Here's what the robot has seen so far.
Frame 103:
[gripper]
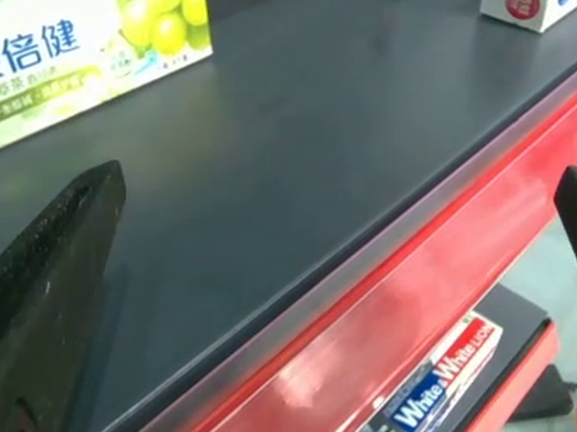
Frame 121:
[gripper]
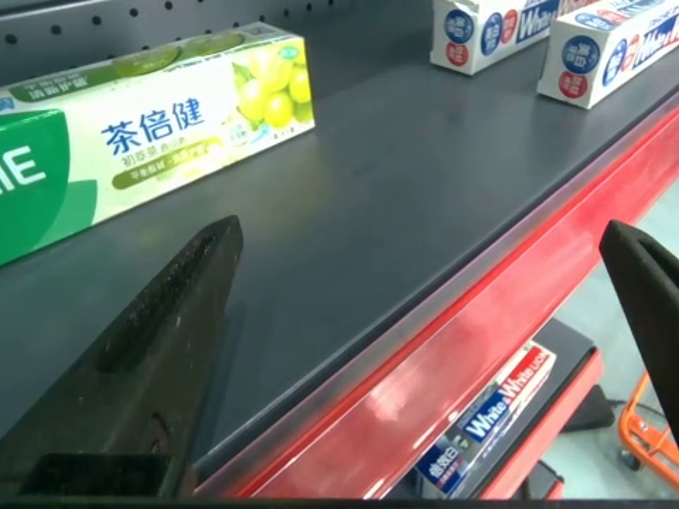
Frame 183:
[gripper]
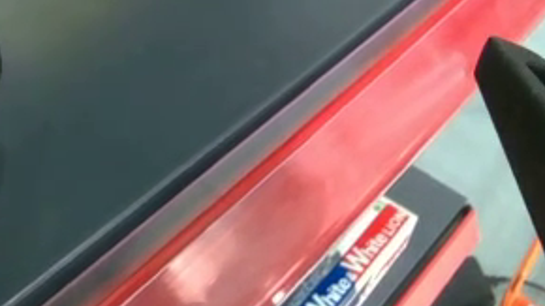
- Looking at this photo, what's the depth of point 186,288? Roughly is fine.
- 7 inches
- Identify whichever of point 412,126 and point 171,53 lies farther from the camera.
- Point 412,126
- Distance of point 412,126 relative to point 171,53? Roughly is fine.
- 4 inches
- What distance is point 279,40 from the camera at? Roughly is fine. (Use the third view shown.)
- 8 inches
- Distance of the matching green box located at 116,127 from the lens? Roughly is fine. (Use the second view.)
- 8 inches
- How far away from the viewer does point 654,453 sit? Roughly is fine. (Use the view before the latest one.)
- 34 inches
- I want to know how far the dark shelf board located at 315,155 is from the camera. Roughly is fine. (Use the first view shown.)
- 8 inches
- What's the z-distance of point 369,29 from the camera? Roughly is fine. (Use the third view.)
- 9 inches
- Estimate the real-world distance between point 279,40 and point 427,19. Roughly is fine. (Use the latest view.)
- 2 inches
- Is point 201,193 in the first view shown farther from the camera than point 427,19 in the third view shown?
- No
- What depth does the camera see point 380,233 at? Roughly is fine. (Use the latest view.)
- 24 inches
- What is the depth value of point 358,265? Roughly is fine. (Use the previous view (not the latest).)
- 7 inches
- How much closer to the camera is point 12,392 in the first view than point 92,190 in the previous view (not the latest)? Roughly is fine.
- 5 inches
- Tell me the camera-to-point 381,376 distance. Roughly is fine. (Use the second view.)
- 6 inches
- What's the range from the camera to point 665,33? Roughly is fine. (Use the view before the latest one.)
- 12 inches
